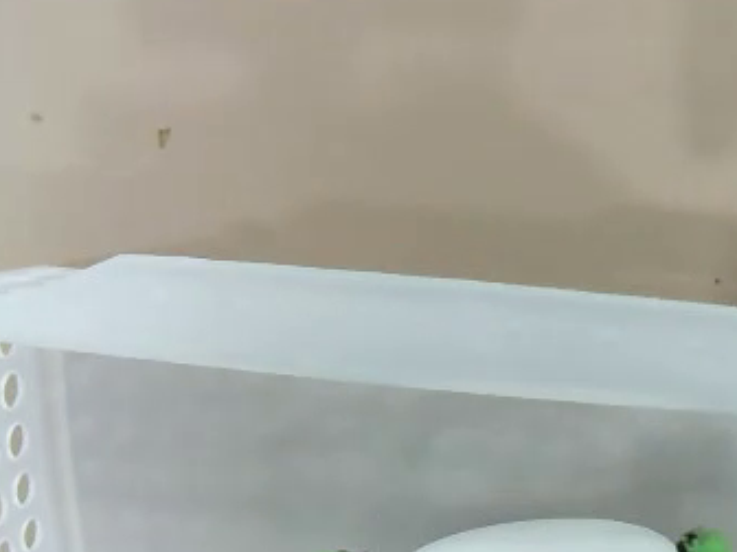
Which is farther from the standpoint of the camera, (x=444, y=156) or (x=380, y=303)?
(x=444, y=156)

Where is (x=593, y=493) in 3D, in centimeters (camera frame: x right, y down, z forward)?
(4.8, 4.6, 16.0)

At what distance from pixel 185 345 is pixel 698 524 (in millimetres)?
126

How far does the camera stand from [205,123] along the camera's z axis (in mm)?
161

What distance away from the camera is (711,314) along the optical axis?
0.267 ft

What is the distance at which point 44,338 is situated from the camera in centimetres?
9.0

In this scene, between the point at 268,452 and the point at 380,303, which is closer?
the point at 380,303

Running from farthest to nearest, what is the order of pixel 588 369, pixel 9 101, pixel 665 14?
pixel 9 101
pixel 665 14
pixel 588 369

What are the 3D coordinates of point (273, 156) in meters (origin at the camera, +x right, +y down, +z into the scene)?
(-0.020, -0.024, 0.160)

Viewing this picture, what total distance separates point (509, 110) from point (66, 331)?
9.6 cm

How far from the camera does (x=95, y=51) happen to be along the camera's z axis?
16.3cm

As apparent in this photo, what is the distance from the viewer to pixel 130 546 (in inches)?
7.14

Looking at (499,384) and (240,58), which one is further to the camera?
(240,58)

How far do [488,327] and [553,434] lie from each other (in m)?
0.09

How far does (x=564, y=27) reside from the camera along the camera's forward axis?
146mm

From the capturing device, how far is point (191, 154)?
0.535ft

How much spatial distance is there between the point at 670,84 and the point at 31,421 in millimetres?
156

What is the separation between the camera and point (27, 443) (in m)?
0.17

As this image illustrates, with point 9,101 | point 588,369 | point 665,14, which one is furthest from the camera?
point 9,101

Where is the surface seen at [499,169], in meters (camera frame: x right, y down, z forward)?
(0.025, -0.021, 0.153)

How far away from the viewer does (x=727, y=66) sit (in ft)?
0.47

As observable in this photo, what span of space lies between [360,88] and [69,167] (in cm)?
6.7
